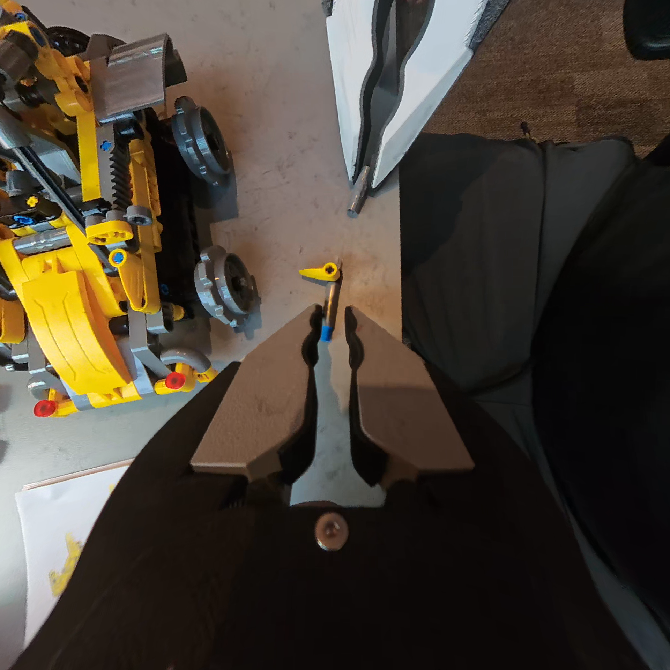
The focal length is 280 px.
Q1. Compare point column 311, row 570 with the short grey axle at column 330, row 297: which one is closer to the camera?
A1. Point column 311, row 570.

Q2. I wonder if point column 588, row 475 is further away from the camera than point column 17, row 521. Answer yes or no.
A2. Yes.

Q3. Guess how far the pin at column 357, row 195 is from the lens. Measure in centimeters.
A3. 15.3 centimetres.

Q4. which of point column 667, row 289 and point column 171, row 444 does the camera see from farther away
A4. Point column 667, row 289.

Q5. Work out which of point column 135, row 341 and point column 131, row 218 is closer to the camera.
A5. Point column 131, row 218.

